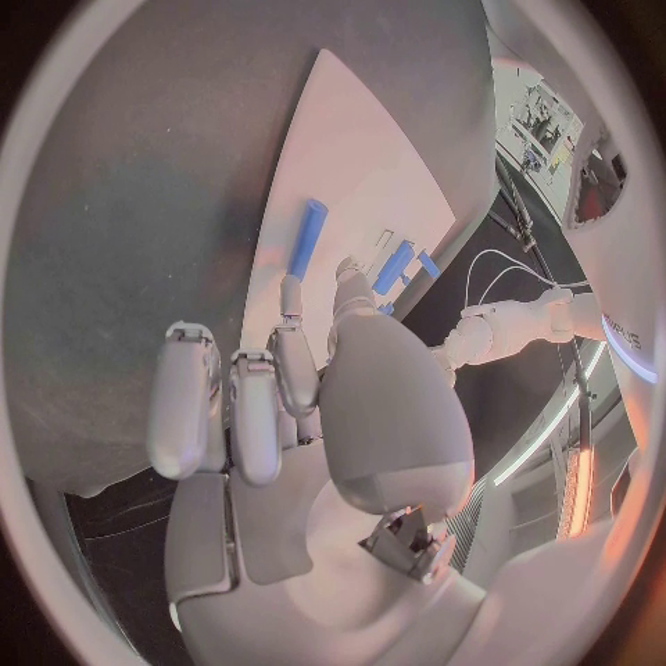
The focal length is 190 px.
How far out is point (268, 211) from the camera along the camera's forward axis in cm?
9.7

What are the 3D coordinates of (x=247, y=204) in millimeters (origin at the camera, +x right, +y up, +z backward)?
(-44, 57, -90)

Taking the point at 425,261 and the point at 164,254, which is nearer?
the point at 164,254

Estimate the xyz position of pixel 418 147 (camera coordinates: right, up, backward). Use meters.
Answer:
(0.081, 0.129, -0.121)

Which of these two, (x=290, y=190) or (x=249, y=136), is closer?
(x=249, y=136)

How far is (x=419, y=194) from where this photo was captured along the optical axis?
0.173m

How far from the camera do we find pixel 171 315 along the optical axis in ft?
0.331

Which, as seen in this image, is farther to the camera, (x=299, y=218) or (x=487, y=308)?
(x=487, y=308)

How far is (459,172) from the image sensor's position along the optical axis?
18.9cm

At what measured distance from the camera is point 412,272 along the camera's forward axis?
35.5cm

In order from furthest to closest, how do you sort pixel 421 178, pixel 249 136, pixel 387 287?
pixel 387 287, pixel 421 178, pixel 249 136

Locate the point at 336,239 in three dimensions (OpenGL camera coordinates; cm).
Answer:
(0.9, 6.3, -15.1)

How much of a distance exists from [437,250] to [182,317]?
1.540 feet

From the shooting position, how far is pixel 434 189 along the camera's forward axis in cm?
18.3

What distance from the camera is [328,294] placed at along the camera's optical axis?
0.211 m

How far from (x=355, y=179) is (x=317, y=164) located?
0.119ft

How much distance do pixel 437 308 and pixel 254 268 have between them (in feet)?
2.503

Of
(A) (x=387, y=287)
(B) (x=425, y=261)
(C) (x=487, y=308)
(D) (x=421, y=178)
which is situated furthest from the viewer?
(C) (x=487, y=308)

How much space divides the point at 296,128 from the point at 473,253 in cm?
78.1

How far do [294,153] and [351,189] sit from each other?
0.054 m

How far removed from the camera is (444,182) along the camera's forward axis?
0.604ft

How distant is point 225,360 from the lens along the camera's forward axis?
0.595ft

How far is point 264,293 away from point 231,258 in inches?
1.59
